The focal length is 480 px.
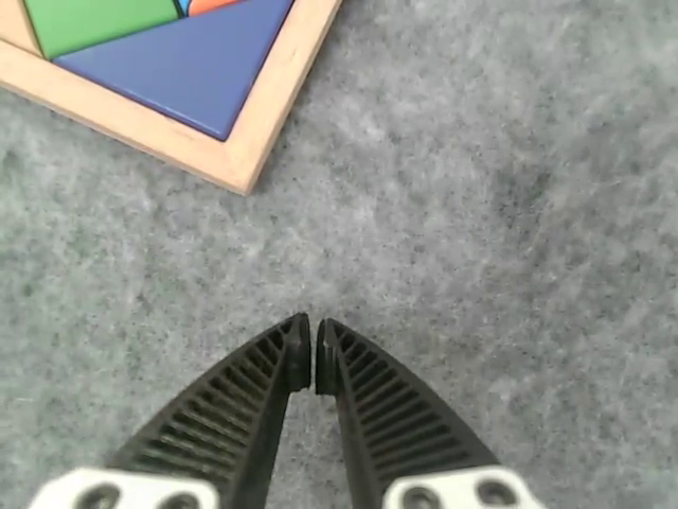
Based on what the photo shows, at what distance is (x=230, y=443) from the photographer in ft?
0.283

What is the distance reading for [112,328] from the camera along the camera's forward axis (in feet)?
0.425

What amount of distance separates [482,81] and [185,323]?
11.2 cm

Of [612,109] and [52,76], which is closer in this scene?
[52,76]

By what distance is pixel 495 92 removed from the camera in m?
0.147

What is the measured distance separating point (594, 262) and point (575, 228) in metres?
0.011

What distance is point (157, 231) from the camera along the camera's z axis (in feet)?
0.436

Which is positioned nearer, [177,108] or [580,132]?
[177,108]

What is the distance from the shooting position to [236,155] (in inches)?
5.02

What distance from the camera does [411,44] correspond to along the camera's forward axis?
0.145 metres

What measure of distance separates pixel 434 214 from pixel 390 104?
0.035 metres

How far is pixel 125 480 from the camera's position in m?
0.073

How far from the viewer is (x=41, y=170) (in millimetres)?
131

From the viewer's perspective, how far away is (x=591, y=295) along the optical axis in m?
0.143

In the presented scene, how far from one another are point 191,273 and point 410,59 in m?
0.089

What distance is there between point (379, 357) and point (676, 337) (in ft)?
0.324

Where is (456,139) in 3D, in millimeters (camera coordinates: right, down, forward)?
(37, -33, 144)

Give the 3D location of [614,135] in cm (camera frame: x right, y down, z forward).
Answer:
(8.6, -3.5, 14.8)

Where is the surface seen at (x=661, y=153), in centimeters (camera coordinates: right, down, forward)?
(10.1, -2.9, 14.8)

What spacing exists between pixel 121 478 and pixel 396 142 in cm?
10.8

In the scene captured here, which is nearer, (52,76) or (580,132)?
(52,76)
